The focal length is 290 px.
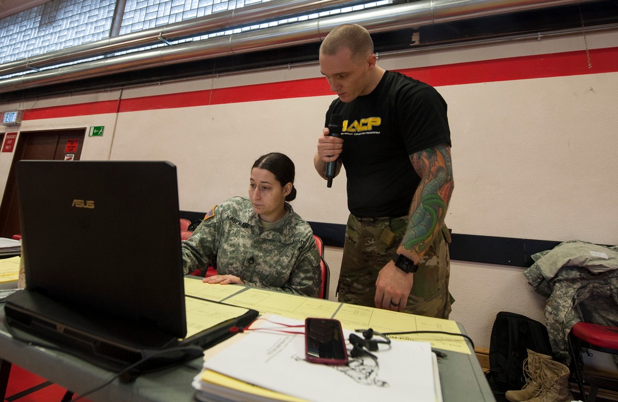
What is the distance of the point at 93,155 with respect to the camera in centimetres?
381

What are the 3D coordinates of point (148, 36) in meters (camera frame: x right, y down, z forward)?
(-1.72, -1.76, 3.11)

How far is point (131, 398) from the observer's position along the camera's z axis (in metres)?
0.39

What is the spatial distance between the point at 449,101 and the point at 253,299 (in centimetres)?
223

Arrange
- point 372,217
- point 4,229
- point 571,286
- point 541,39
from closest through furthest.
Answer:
point 372,217 → point 571,286 → point 541,39 → point 4,229

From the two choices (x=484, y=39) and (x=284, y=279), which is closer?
(x=284, y=279)

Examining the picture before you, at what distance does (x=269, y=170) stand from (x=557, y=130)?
2096 millimetres

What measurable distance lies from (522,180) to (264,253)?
6.35 feet

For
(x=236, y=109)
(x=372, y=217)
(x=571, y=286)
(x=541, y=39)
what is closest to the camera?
(x=372, y=217)

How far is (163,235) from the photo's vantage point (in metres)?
0.44

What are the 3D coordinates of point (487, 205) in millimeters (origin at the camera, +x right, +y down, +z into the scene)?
(1311, 30, 2131)

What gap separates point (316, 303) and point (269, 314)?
0.23m

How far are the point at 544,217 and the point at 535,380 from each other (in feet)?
3.40

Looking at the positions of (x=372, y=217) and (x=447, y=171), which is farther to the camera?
(x=372, y=217)

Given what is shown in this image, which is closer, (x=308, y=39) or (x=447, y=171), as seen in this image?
(x=447, y=171)

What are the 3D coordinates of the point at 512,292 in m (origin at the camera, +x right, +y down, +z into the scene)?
(1.41, 0.63, 2.01)

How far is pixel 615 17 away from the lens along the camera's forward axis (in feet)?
6.45

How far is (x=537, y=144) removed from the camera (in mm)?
2078

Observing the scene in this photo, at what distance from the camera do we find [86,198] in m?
0.49

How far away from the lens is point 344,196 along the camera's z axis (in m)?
2.49

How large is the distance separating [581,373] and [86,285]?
229cm

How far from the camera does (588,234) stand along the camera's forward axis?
75.5 inches

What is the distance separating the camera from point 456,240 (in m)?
2.15
